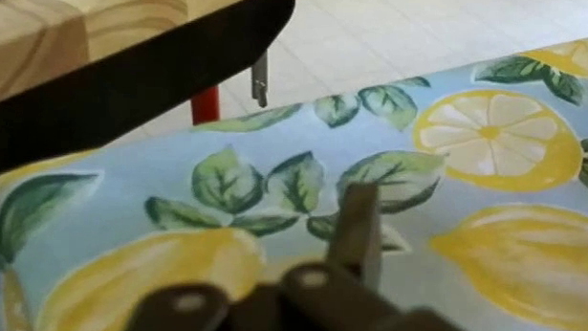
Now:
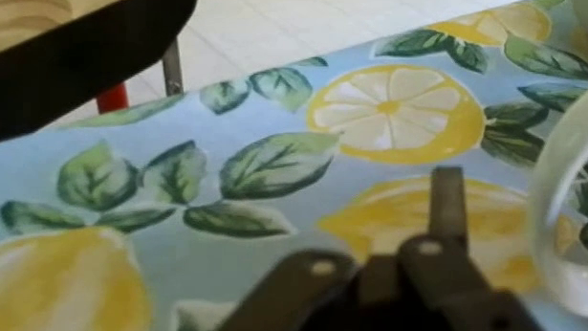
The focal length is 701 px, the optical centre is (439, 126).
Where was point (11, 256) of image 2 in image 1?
[159, 250]
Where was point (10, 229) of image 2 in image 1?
[155, 223]
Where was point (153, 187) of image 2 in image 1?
[277, 193]
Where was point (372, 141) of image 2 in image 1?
[475, 165]
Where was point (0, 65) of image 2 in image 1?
[123, 61]
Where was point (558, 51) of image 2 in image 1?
out of view
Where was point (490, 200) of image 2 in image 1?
out of view
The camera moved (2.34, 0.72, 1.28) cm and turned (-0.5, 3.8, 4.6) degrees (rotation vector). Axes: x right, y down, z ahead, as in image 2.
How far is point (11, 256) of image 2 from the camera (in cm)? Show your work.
Same point in image 1: (159, 250)
Lens distortion: small
Corrected for the turn = (159, 250) rotated by (0.5, -3.8, -4.6) degrees = (115, 272)
Disparity in x = 115 − 11 = 104 px
Pixels from centre = 115 − 439 = -324 px
Depth = (focal length × move right − pixels from centre × move ahead) / disparity = (701 × 2.34 − (-324) × 1.28) / 104 = (1640.34 − (-414.72)) / 104 = 2055.06 / 104 = 19.8 cm
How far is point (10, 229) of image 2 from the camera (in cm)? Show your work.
Same point in image 1: (155, 223)
Lens distortion: small
Corrected for the turn = (155, 223) rotated by (0.5, -3.8, -4.6) degrees = (109, 245)
Disparity in x = 109 − 10 = 99 px
Pixels from centre = 109 − 439 = -330 px
Depth = (focal length × move right − pixels from centre × move ahead) / disparity = (701 × 2.34 − (-330) × 1.28) / 99 = (1640.34 − (-422.4)) / 99 = 2062.74 / 99 = 20.8 cm
